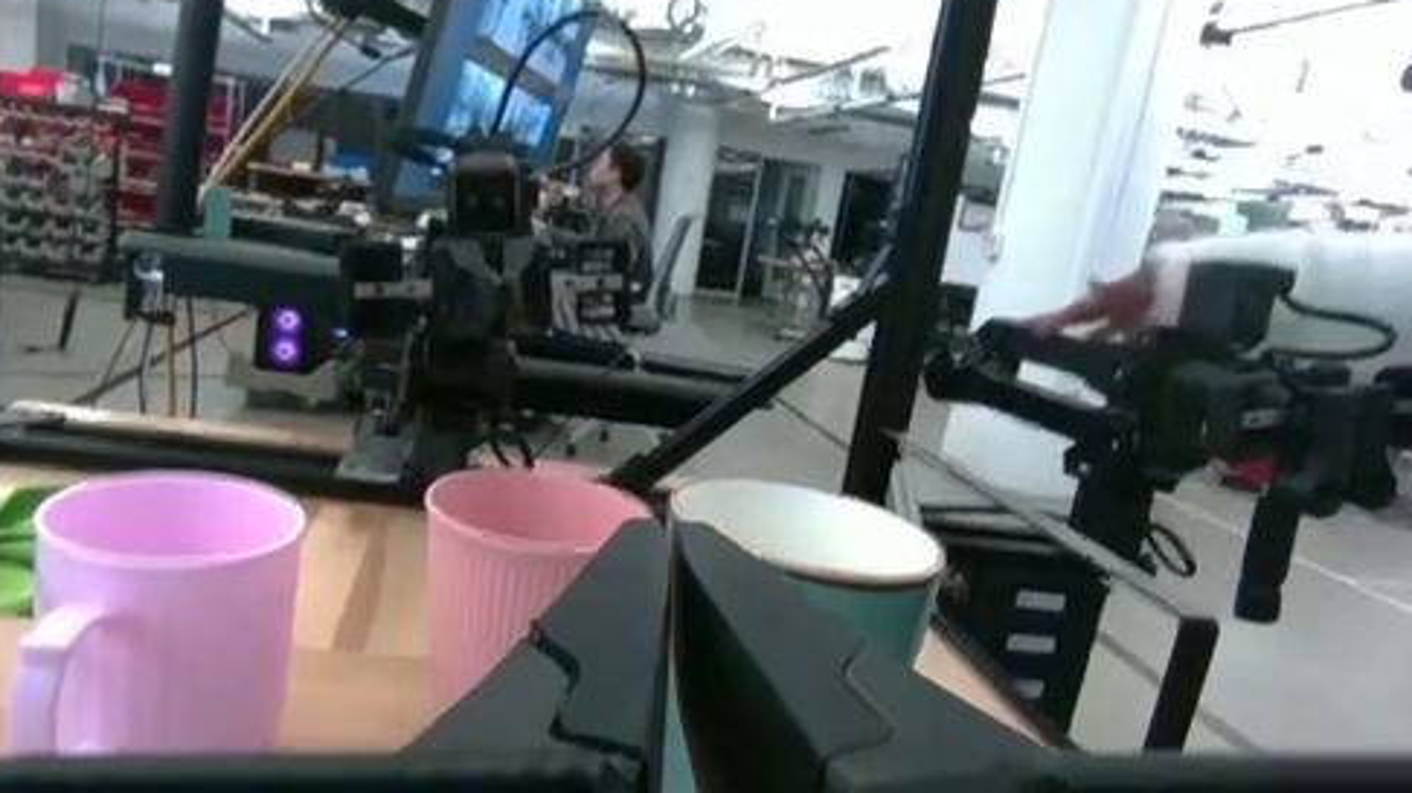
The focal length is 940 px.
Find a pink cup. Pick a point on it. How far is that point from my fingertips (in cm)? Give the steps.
Where the fingertips would meet: at (671, 560), depth ~ 11.0 cm
Pink cup: at (152, 675), depth ~ 31.1 cm
Forward = object depth - fingertip depth = 31.1 - 11.0 = 20.1 cm
Right of the fingertips ~ -15.3 cm
Down from the fingertips ~ 7.4 cm
Total distance = sqrt(forward**2 + right**2 + down**2) = sqrt(20.1**2 + (-15.3)**2 + 7.4**2) = 26.3 cm
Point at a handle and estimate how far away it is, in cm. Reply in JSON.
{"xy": [62, 643], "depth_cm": 28.8}
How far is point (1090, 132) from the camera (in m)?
3.942
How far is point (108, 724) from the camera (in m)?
0.312
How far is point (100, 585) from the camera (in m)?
0.299
